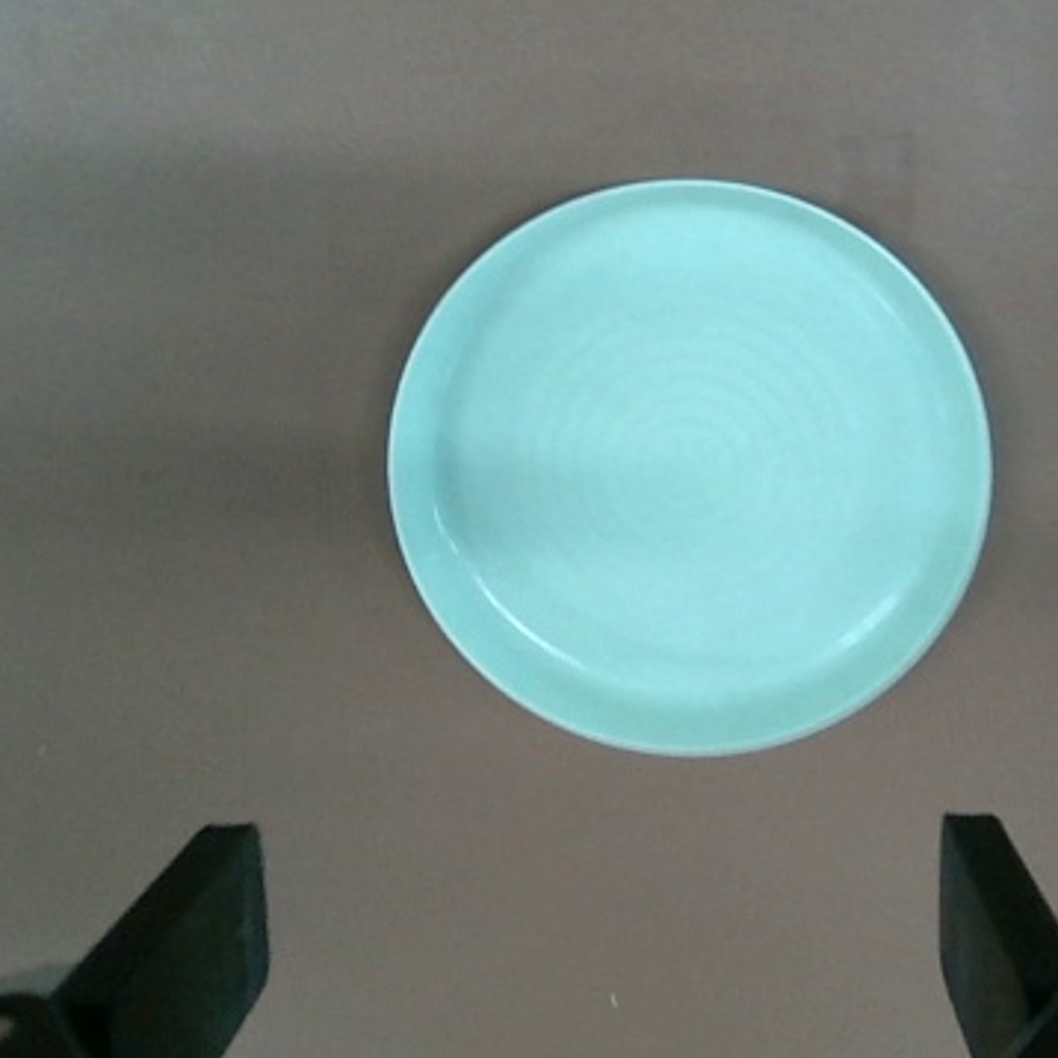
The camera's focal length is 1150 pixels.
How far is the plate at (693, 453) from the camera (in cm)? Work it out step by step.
Actual span ≈ 19.0 cm
Opposite edges: (394, 425), (985, 509)
Apparent span = √((985 - 394)² + (509 - 425)²) = 597 px
Depth = focal length · actual span / apparent span = 1150 · 19.0 / 597 = 36.6 cm
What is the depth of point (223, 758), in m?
0.403
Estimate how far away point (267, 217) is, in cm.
35.7
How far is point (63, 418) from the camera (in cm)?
37.4
